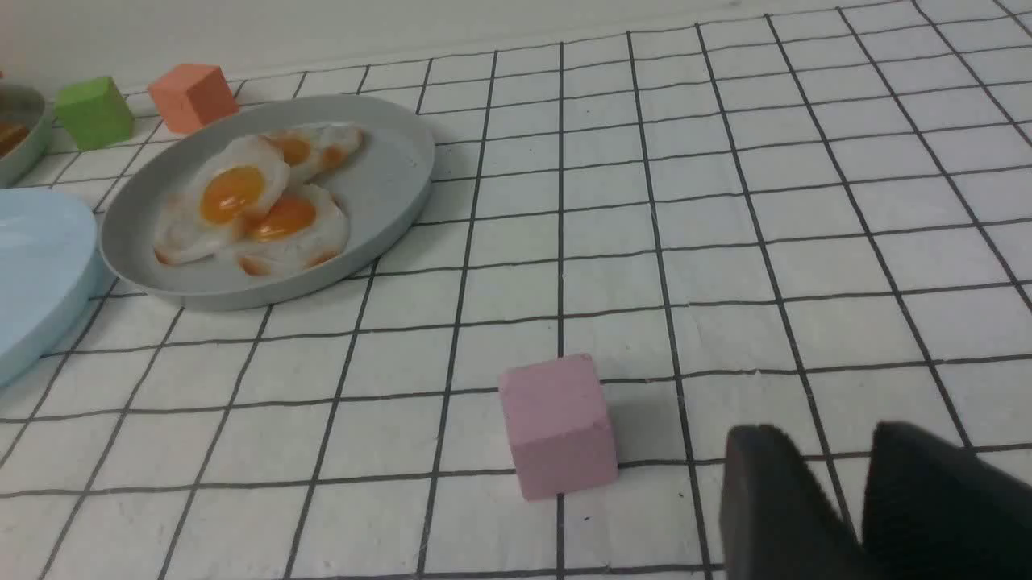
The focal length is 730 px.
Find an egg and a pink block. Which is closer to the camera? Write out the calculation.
Egg: pixel (295, 238), depth ≈ 39.1 cm
Pink block: pixel (553, 401), depth ≈ 25.0 cm
Depths: 25.0 < 39.1
Closer: pink block
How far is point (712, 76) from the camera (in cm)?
47.4
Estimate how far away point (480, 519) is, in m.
0.264
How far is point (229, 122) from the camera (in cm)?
47.7
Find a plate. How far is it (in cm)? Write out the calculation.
Pixel: (381, 184)
Endpoints: (103, 255), (434, 153)
Apparent size = √((434 − 103)² + (255 − 153)²) = 346 px
Real size ≈ 18.5 cm
Depth = focal length × real size ÷ apparent size = 730 × 18.5 ÷ 346 = 39.0 cm
